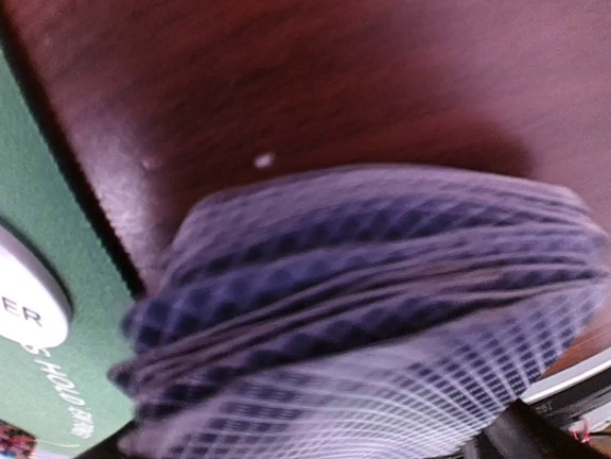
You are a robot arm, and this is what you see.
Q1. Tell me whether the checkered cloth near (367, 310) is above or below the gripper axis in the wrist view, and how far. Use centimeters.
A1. Offset is 5.6 centimetres up.

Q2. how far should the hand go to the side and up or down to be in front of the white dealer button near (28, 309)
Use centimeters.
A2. 7.0 centimetres left and 4.1 centimetres up, roughly.

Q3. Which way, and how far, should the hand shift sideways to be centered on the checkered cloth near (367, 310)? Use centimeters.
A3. Roughly 0.3 centimetres right.

